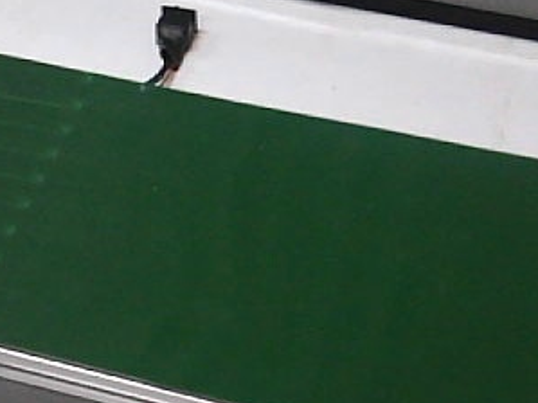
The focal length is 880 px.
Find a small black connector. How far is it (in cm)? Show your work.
Pixel: (175, 33)
Opposite edges: (170, 75), (179, 7)
Apparent span = √((179 − 170)² + (75 − 7)²) = 69 px
Real span ≈ 4.1 cm
Depth = focal length × real span / apparent span = 880 × 4.1 / 69 = 52.3 cm
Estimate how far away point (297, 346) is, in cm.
30.9
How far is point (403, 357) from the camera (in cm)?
30.6
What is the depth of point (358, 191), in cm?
34.9
